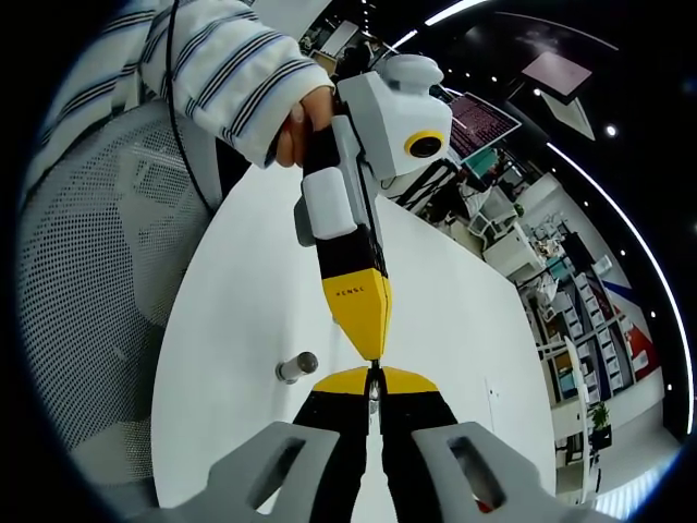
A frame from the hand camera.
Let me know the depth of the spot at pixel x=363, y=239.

10.6 centimetres.

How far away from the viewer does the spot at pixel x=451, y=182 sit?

207.7 centimetres.

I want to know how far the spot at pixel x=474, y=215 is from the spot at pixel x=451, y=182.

40.3 centimetres.

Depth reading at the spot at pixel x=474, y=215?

210.8 centimetres.

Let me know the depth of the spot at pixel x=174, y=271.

21.4 centimetres.

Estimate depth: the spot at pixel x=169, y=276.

20.5 centimetres.

